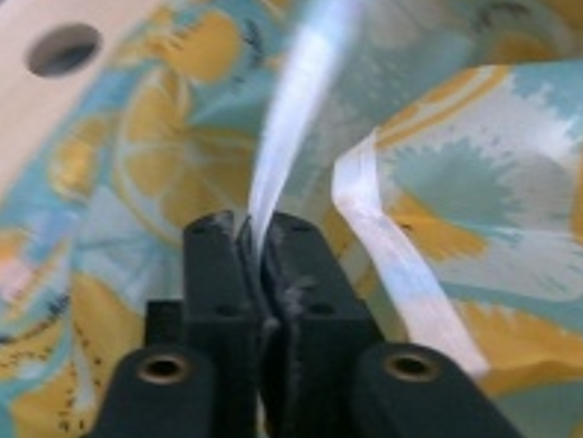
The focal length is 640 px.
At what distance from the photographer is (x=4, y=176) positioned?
0.33 meters

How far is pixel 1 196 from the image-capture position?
1.058 ft

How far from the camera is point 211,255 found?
0.10 metres

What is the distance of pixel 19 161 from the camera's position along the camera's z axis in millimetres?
336

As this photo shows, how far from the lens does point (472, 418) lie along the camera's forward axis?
0.07m

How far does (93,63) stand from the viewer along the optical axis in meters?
0.38

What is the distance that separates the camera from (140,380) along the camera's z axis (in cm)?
6.9

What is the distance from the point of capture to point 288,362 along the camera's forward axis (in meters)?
0.08
